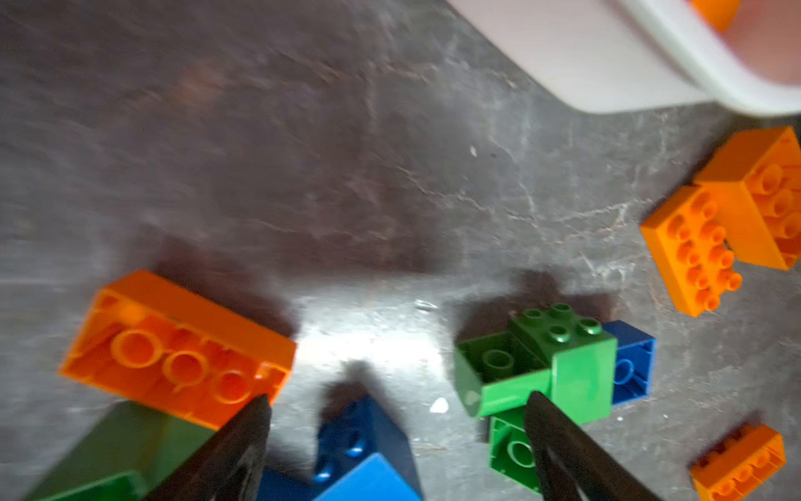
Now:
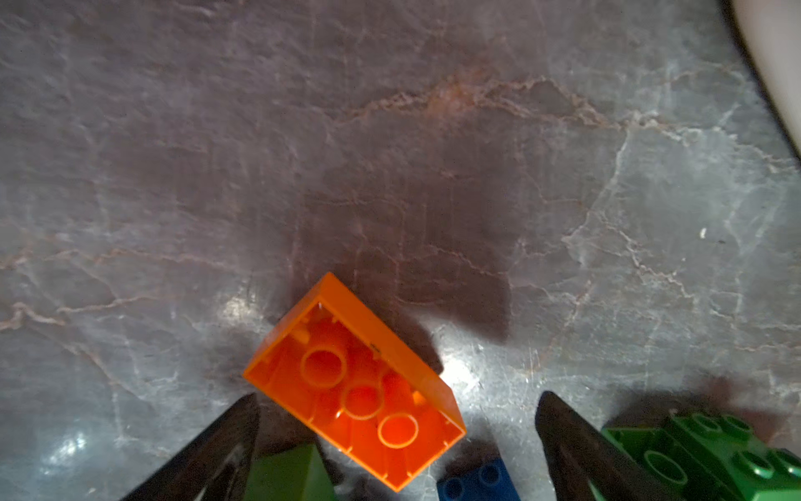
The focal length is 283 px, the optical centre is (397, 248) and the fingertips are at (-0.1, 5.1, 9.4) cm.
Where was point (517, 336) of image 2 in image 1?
[339, 280]
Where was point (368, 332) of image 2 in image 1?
[169, 308]
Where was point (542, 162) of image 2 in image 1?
[301, 123]
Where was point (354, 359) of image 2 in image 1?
[166, 335]
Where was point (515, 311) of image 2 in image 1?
[328, 258]
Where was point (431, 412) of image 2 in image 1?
[255, 364]
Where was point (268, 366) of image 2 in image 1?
[83, 360]
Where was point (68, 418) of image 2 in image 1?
out of view
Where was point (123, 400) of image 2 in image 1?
out of view
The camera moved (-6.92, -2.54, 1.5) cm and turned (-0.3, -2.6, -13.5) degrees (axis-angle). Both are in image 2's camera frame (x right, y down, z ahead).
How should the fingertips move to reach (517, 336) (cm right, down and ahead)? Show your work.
In image 1: (339, 280)
Lens distortion: small
Corrected for the turn = (339, 280) rotated by (0.3, 2.6, 13.5) degrees = (347, 265)
Disparity in x = 347 - 517 = -170 px
Pixels from centre = 347 - 397 = -50 px
Depth = (focal length * move right - pixels from centre * move ahead) / disparity = (283 * (-6.92) - (-50) * 1.5) / (-170) = (-1958.36 - (-75)) / (-170) = -1883.36 / (-170) = 11.1 cm
Right of the camera ~ 4.7 cm
Down from the camera ~ 3.2 cm
From the fingertips = (right, down, depth) - fingertips = (4.7, 3.2, 11.1) - (-0.1, 5.1, 9.4) = (4.8, -1.9, 1.7) cm
Between the fingers? no
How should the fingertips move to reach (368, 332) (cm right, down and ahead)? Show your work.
In image 1: (169, 308)
Lens distortion: small
Corrected for the turn = (169, 308) rotated by (0.3, 2.6, 13.5) degrees = (182, 253)
Disparity in x = 182 - 368 = -186 px
Pixels from centre = 182 - 397 = -215 px
Depth = (focal length * move right - pixels from centre * move ahead) / disparity = (283 * (-6.92) - (-215) * 1.5) / (-186) = (-1958.36 - (-322.5)) / (-186) = -1635.86 / (-186) = 8.8 cm
Right of the camera = (x - centre x) * depth / focal length = (368 - 397) * 8.8 / 283 = -0.9 cm
Down from the camera = (y - centre y) * depth / focal length = (332 - 248) * 8.8 / 283 = 2.6 cm
From the fingertips = (right, down, depth) - fingertips = (-0.9, 2.6, 8.8) - (-0.1, 5.1, 9.4) = (-0.8, -2.5, -0.6) cm
Between the fingers? no
